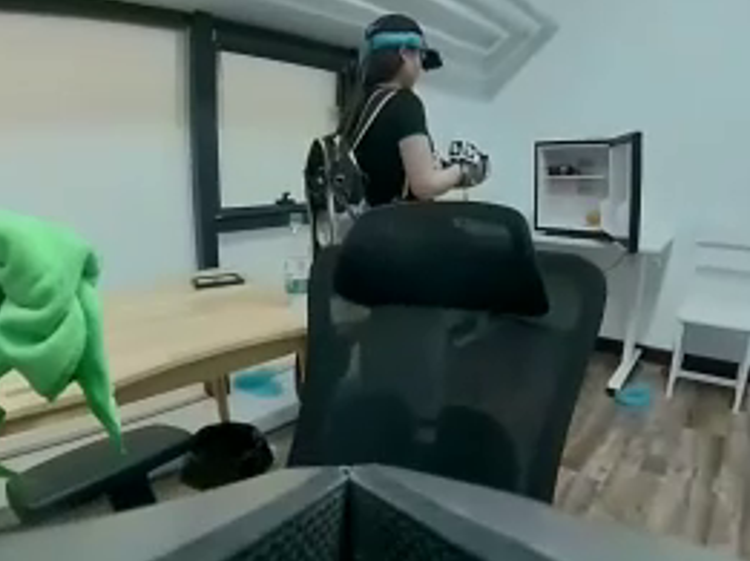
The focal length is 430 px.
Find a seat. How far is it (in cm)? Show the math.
Pixel: (449, 338)
Endpoints: (308, 323), (587, 362)
Size in the image = √((587 − 308)² + (362 − 323)²) = 282 px
Actual size ≈ 48.0 cm
Distance from the camera = focal length × actual size ÷ size in the image = 430 × 48.0 ÷ 282 = 73.2 cm
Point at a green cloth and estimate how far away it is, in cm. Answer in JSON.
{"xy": [41, 332], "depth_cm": 20.9}
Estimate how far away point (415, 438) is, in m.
0.661
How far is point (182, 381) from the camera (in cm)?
78.7
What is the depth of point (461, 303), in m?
0.710
